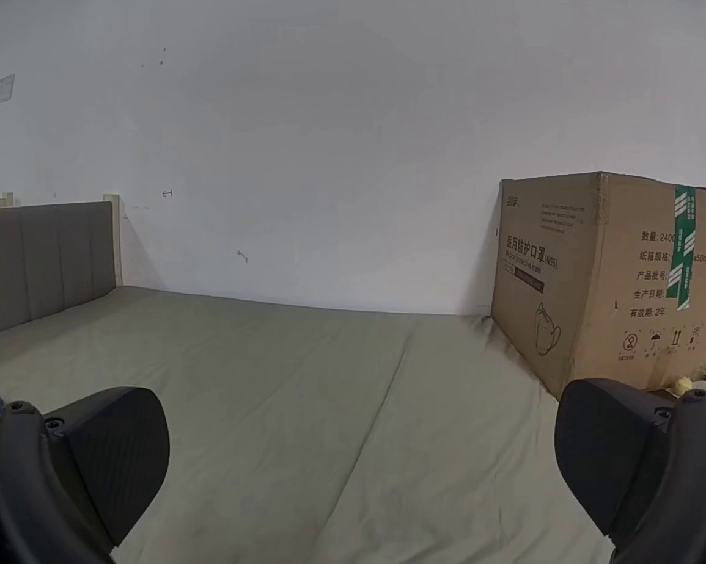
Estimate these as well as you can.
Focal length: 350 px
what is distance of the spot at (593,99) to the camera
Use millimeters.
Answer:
Around 1020 mm
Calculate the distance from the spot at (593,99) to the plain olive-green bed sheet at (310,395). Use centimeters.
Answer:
Around 143.0 cm
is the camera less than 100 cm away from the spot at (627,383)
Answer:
Yes
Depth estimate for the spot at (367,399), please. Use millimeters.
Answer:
Around 699 mm
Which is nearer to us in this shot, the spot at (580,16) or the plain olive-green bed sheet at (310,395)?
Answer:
The plain olive-green bed sheet at (310,395)
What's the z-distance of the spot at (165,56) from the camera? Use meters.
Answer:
Around 1.073 m
